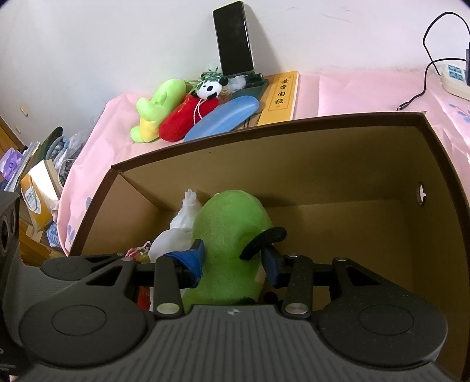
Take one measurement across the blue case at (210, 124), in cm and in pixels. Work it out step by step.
True size ≈ 14.8 cm
Opposite edges: (183, 138), (258, 101)
Size in the image = √((258 - 183)² + (138 - 101)²) = 84 px
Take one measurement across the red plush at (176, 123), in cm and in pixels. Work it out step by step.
True size ≈ 12.7 cm
Opposite edges: (161, 138), (203, 99)
Size in the image = √((203 - 161)² + (138 - 99)²) = 57 px
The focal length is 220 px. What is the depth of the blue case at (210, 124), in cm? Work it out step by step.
Depth = focal length · true size / size in the image = 220 · 14.8 / 84 = 38.8 cm
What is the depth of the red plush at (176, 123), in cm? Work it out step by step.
Depth = focal length · true size / size in the image = 220 · 12.7 / 57 = 49.0 cm
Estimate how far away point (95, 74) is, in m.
0.592
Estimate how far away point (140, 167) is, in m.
0.240
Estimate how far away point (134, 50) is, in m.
0.492
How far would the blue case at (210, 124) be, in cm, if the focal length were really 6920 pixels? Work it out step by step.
Depth = focal length · true size / size in the image = 6920 · 14.8 / 84 = 1219.2 cm
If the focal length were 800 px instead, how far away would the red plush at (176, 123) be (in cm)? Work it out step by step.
Depth = focal length · true size / size in the image = 800 · 12.7 / 57 = 178.2 cm
